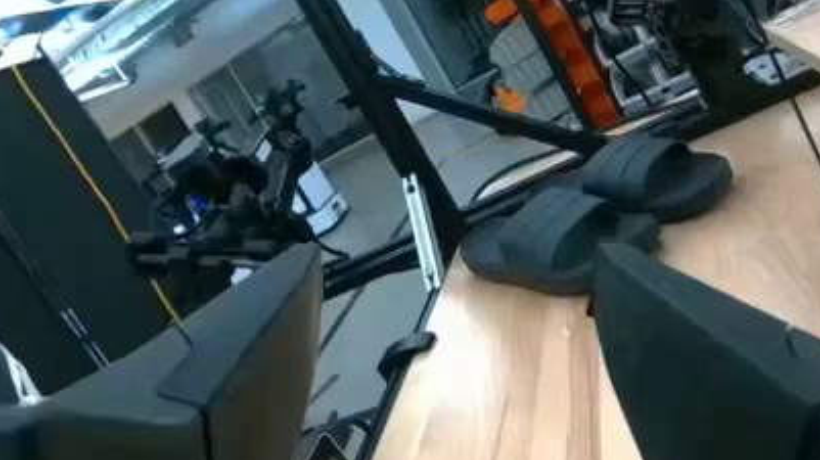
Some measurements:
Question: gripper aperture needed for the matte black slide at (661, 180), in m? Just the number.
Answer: 0.073

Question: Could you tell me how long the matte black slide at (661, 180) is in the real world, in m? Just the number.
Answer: 0.124

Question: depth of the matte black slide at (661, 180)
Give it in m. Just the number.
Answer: 0.602

